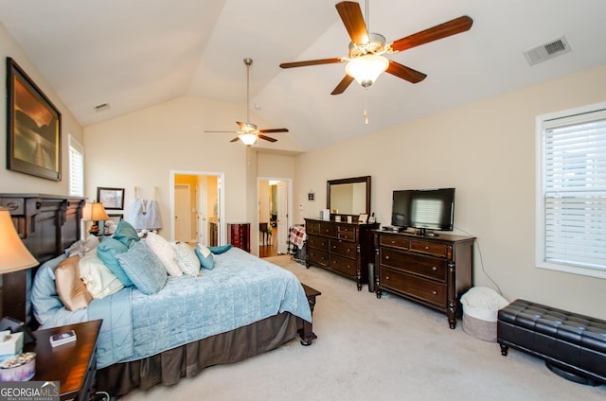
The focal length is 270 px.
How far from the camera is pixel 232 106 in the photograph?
607 cm

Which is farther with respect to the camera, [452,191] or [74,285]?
[452,191]

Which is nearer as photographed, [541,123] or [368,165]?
[541,123]

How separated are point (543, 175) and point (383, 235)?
6.30 feet

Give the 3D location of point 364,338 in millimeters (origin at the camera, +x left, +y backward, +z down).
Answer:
(-659, -2891, 1487)

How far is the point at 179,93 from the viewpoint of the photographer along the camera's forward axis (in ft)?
17.2

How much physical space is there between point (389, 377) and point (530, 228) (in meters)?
2.24

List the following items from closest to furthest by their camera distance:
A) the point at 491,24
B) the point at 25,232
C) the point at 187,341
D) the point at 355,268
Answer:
the point at 25,232
the point at 187,341
the point at 491,24
the point at 355,268

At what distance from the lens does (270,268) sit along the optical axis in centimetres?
288

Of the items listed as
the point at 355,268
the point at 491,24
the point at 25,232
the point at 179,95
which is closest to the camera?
the point at 25,232

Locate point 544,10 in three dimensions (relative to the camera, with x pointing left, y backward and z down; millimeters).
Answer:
(-2078, -2301, -1630)

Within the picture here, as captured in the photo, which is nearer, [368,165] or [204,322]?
[204,322]

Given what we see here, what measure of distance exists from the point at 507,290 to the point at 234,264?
317 cm

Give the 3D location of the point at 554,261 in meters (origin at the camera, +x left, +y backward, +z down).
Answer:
(-2.63, -2.80, 0.64)

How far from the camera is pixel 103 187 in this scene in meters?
4.87

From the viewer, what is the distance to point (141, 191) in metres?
5.23

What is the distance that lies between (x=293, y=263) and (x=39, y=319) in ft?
15.5

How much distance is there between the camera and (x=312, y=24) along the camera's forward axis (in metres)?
3.22

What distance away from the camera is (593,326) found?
2.23 metres

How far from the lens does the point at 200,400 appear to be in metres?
1.97

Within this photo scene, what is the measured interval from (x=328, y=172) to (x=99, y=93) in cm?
420

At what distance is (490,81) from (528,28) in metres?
0.67

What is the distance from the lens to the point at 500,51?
108 inches
